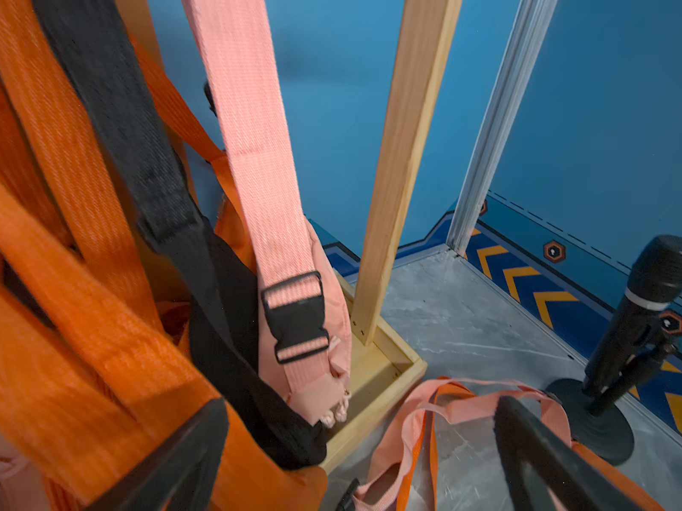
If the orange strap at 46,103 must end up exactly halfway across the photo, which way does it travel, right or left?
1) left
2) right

2

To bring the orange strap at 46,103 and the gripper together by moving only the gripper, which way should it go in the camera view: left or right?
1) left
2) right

1

